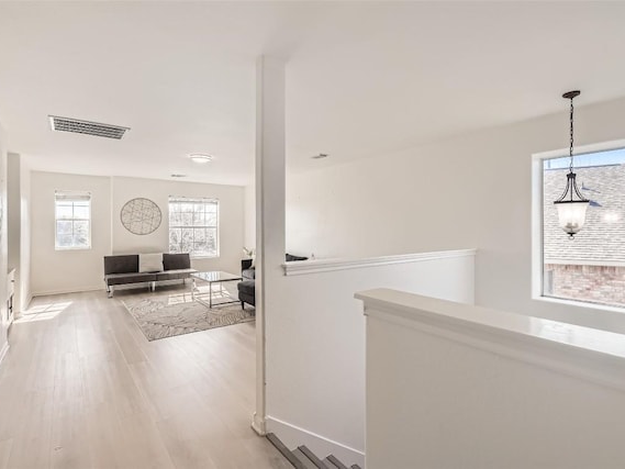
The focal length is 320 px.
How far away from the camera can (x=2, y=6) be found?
1.64 metres

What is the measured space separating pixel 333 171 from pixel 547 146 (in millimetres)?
3373

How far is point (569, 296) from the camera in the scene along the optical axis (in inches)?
125

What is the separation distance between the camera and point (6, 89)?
2.58m

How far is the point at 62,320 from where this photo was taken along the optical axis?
14.9 feet

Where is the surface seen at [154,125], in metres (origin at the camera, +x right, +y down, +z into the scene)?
(-1.70, -1.17, 3.48)

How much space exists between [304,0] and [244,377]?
2.83m

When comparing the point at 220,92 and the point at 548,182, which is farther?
the point at 548,182

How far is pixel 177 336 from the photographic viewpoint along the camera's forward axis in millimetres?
3928

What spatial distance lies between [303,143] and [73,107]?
8.16 feet

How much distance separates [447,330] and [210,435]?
184 cm

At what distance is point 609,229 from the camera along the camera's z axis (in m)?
2.93

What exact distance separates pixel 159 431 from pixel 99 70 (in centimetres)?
250

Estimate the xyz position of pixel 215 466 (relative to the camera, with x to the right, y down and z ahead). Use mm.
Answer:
(-542, 1303, 1807)

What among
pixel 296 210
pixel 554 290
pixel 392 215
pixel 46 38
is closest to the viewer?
pixel 46 38

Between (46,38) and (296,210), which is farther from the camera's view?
(296,210)

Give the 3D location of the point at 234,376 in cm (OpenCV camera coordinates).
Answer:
(-70, 128, 291)

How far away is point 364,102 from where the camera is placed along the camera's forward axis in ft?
9.58

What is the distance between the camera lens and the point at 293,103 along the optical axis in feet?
9.67

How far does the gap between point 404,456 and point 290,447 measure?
126cm

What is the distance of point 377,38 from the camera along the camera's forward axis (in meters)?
1.91

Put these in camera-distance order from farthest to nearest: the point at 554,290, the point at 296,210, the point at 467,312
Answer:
the point at 296,210 > the point at 554,290 > the point at 467,312

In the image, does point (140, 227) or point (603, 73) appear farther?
point (140, 227)
